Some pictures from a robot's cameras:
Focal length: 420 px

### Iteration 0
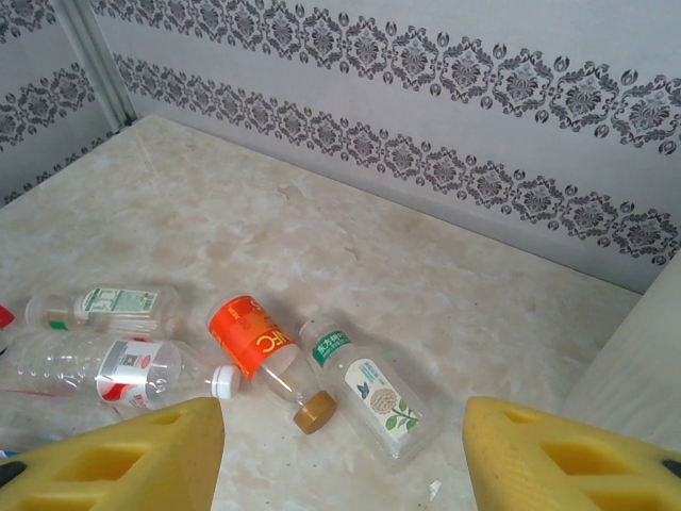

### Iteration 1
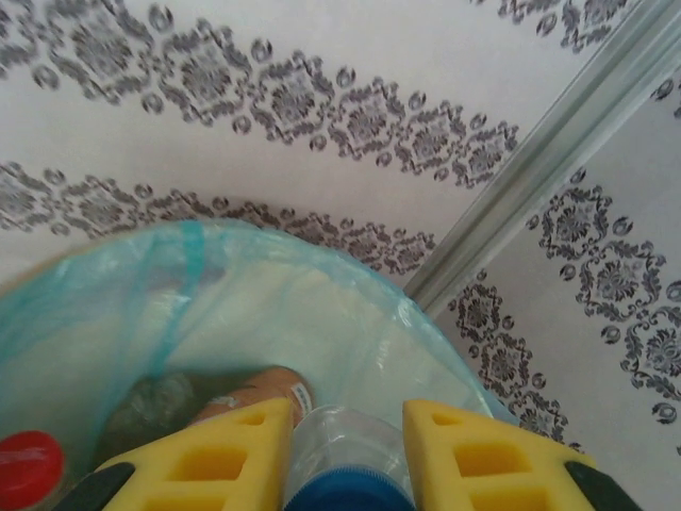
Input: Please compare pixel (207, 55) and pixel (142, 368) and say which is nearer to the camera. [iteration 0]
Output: Pixel (142, 368).

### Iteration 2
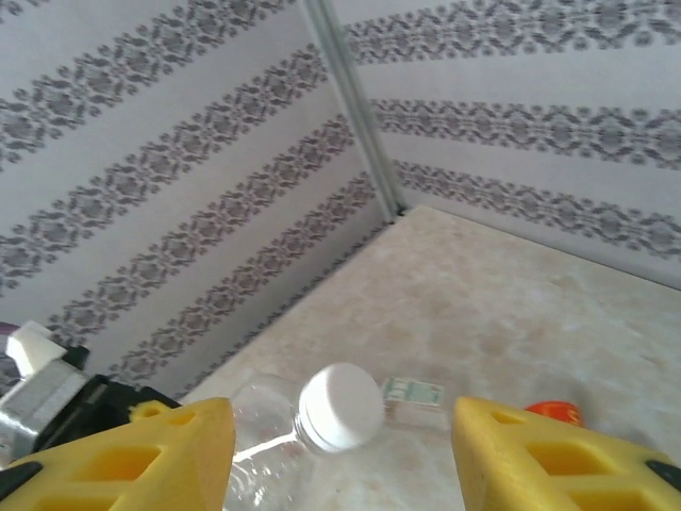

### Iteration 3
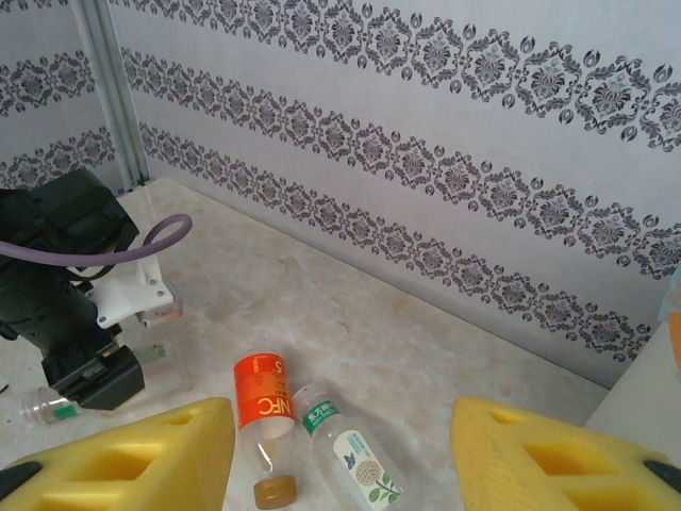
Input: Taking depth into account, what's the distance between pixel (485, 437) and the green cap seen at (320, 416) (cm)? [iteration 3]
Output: ~39.2 cm.
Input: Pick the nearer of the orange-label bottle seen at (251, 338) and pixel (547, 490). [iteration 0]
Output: Pixel (547, 490).

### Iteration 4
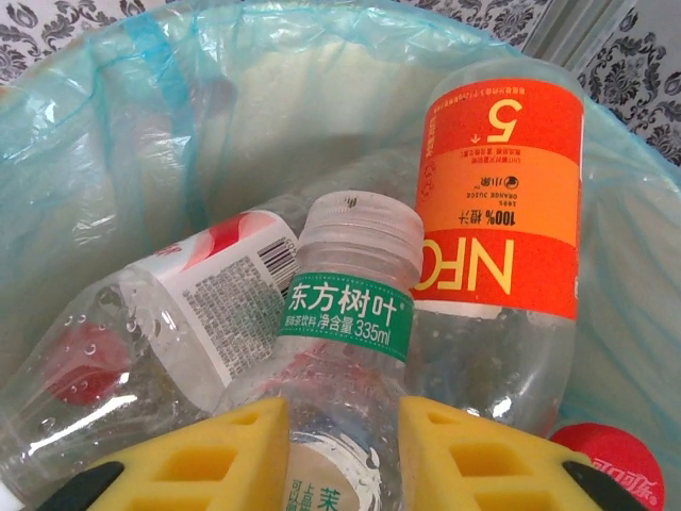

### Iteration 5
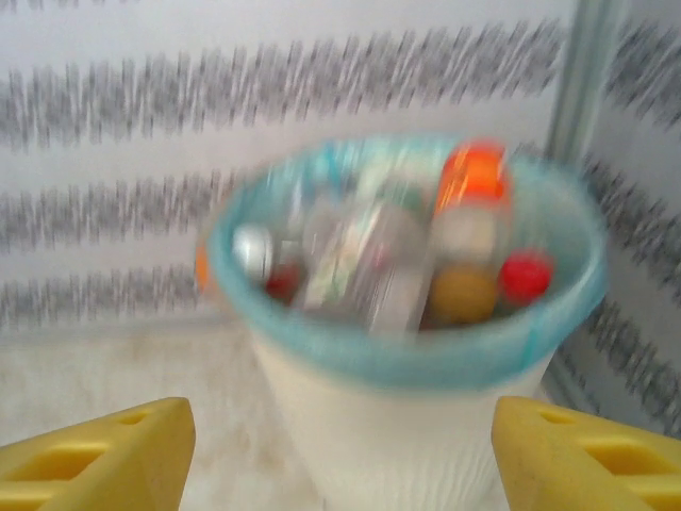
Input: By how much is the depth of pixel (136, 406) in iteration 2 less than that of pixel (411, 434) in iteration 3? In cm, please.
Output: 19.2 cm.
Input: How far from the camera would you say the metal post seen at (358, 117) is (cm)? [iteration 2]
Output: ~81.4 cm.
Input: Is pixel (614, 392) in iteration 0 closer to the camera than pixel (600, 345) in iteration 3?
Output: Yes.
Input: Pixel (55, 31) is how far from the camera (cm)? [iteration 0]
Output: ~66.4 cm.
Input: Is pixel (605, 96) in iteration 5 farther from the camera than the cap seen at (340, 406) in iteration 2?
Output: Yes.
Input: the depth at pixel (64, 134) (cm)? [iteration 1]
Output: ~28.1 cm.
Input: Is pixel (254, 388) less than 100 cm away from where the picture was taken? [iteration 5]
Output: Yes.
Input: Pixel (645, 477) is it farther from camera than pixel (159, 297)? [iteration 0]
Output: No.
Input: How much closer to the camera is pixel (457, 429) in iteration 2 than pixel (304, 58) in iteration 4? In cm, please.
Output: 9.0 cm.
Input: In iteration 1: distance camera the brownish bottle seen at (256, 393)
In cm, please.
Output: ~29.8 cm.
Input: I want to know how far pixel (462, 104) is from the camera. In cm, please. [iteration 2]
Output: ~62.3 cm.
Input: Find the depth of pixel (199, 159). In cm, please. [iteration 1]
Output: ~31.7 cm.
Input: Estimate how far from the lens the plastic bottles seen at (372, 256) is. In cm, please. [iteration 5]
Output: ~25.5 cm.
